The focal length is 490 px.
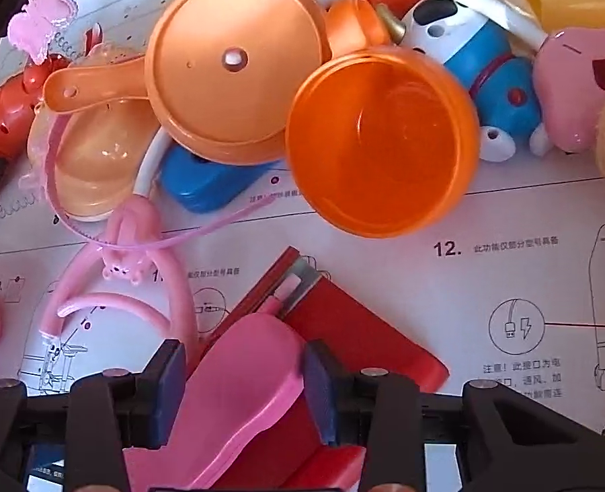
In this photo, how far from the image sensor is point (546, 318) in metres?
0.171

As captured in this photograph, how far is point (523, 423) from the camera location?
3.09 inches

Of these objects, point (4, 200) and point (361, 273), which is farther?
point (4, 200)

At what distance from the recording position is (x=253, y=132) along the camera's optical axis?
0.206 m

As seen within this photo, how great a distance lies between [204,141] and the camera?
209mm

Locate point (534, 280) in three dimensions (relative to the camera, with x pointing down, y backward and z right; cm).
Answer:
(1.3, -17.9, 8.9)

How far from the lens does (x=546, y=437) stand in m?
0.073

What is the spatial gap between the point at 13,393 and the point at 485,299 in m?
0.161

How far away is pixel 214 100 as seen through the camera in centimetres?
20.5

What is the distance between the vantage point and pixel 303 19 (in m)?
0.194

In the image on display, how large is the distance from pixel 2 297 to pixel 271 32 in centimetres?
22.9

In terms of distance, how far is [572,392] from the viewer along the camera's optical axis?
0.157 meters

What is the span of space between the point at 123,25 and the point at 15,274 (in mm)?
221

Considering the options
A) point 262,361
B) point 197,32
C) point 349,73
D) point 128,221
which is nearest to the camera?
point 262,361

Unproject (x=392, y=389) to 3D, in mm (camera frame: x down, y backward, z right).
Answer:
(27, -91, 17)

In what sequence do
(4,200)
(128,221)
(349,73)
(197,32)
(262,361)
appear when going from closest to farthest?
(262,361) < (349,73) < (197,32) < (128,221) < (4,200)

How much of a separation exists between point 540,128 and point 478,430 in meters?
0.145

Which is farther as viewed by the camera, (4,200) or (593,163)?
(4,200)

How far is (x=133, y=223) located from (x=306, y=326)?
0.325ft

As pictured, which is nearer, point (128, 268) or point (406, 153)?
point (406, 153)

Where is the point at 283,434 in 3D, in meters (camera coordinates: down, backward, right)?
(0.062, -0.157, -0.005)

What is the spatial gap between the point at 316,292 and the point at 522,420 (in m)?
0.126

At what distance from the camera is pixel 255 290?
21.3 cm
